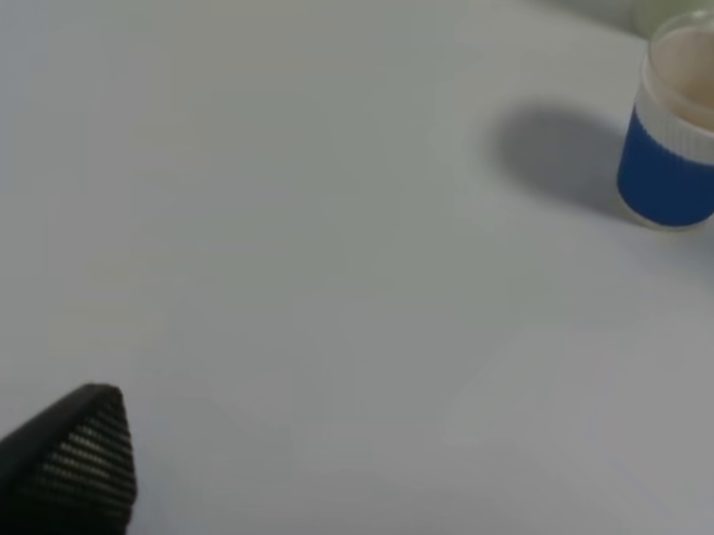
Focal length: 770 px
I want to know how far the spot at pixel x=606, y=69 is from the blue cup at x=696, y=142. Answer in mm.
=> 152 millimetres.
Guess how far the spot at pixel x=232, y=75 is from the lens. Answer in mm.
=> 480 millimetres.
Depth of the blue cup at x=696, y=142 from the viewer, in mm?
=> 339 millimetres.
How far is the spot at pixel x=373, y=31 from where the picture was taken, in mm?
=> 500 millimetres.
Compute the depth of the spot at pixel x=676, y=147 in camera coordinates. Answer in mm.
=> 348 millimetres.
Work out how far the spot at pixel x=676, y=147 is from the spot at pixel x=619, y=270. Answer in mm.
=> 74 millimetres.
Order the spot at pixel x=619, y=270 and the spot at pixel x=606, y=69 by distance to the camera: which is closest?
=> The spot at pixel x=619, y=270.
